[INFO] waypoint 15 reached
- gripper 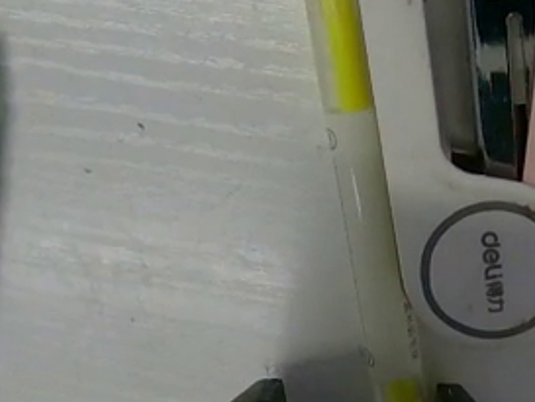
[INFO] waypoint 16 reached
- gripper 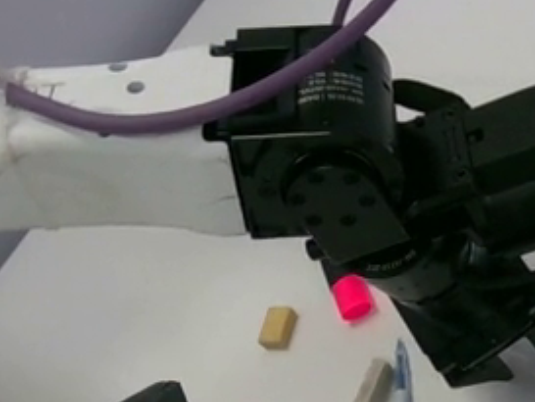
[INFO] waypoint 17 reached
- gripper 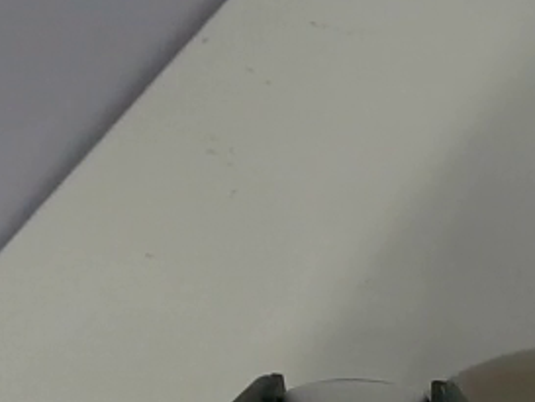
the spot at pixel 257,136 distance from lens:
32.5 cm.
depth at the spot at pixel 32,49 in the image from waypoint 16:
95.2 cm.
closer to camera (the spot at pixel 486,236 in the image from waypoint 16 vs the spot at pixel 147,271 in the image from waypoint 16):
The spot at pixel 486,236 in the image from waypoint 16.
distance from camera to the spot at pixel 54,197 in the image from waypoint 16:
32.2 cm.
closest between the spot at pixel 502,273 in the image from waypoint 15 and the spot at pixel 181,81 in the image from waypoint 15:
The spot at pixel 502,273 in the image from waypoint 15.
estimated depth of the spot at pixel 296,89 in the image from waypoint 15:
13.2 cm.
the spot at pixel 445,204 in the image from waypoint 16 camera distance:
32.4 cm.
